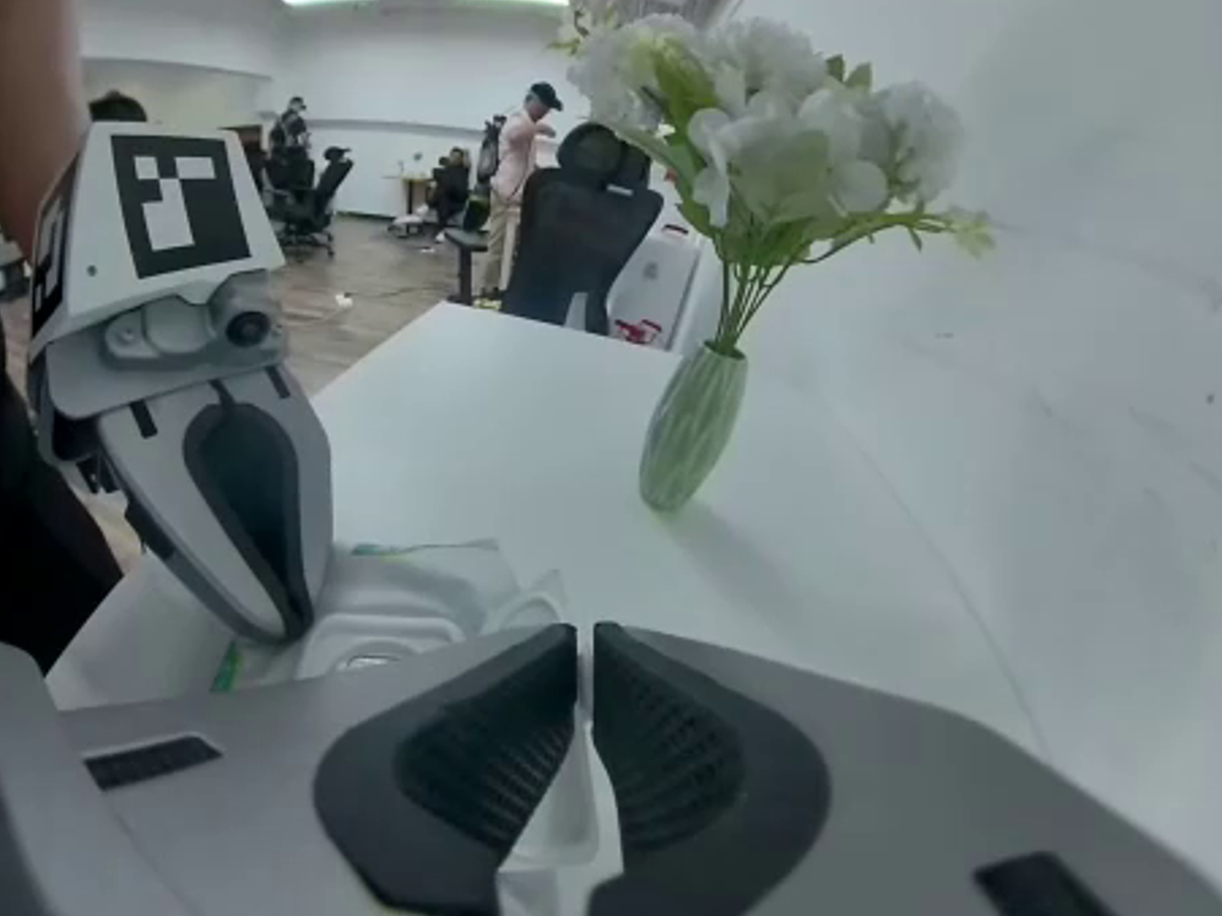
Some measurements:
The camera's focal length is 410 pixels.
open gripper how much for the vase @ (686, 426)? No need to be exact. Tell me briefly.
From the image, the width of the vase @ (686, 426) is estimated at 0.05 meters.
